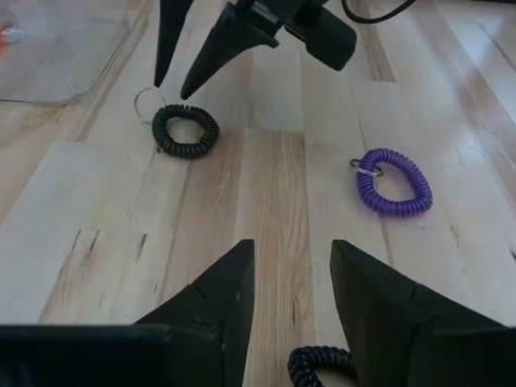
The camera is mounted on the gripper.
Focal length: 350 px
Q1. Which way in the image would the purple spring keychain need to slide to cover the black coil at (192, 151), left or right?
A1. Left.

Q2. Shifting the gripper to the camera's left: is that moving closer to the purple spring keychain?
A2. No.

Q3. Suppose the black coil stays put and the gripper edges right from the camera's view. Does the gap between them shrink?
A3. No.

